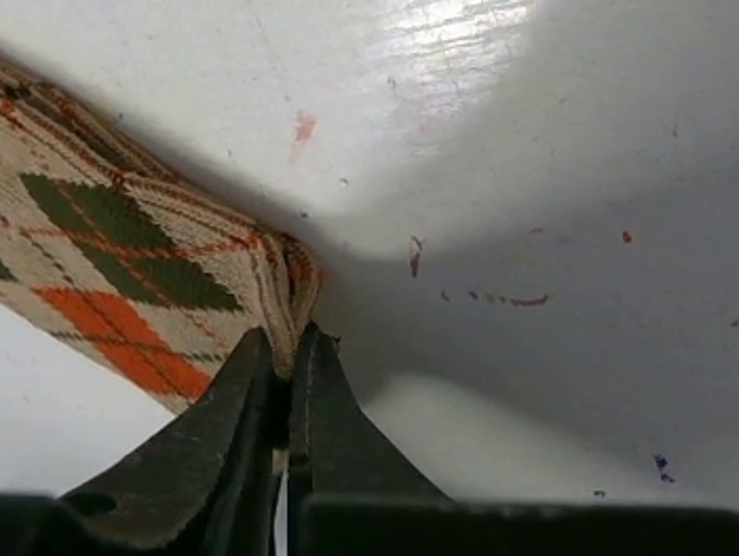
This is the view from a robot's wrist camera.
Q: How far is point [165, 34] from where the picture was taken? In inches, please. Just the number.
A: 5.1
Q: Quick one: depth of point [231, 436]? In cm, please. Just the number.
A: 9.5
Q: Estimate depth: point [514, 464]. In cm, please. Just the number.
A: 15.7
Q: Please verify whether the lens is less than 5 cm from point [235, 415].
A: no
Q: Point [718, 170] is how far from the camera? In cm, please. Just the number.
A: 9.8
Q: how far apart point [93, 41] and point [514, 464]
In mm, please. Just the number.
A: 108
